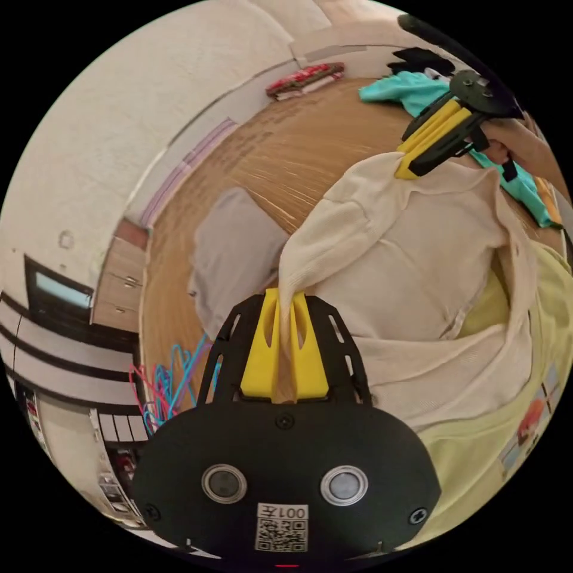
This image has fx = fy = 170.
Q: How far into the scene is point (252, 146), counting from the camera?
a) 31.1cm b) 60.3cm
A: b
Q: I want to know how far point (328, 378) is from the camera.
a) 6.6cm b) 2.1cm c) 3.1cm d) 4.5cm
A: a
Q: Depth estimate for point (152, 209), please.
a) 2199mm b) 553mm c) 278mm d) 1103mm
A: d
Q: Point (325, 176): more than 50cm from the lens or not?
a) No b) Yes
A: a
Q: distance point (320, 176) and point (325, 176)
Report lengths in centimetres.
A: 1.3cm.
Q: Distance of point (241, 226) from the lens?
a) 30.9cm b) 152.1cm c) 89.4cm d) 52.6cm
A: a
